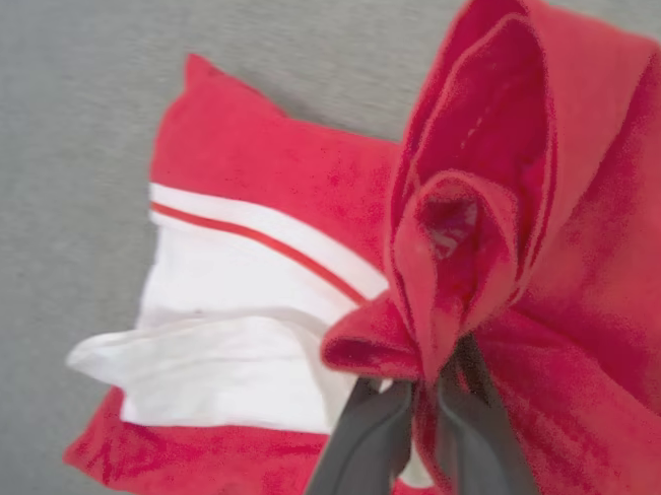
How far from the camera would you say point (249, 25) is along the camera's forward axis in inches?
9.10

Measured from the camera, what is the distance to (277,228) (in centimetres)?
18.6

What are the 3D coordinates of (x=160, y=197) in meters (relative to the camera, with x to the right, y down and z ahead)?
(-0.064, -0.019, 0.206)

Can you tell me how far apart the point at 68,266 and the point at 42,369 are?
0.153 feet

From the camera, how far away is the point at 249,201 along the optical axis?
19.2 centimetres

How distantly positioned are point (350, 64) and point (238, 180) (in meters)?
0.07

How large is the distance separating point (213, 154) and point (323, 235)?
0.06m

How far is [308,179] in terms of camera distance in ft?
0.61

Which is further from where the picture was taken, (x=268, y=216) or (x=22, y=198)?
(x=22, y=198)

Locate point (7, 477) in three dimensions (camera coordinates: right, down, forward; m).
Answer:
(-0.140, 0.101, 0.245)

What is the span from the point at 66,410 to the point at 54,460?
2.2cm

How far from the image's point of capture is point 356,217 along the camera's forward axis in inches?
6.95

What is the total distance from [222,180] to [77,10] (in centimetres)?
14.5

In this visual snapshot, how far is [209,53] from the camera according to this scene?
0.771ft

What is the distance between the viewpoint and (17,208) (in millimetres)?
260

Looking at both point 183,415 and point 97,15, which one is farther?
point 97,15

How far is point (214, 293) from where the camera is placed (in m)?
0.19

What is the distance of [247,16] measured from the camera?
233 millimetres

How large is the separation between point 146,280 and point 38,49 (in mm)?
140

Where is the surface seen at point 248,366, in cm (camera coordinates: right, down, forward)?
(-2.7, 4.1, 17.9)
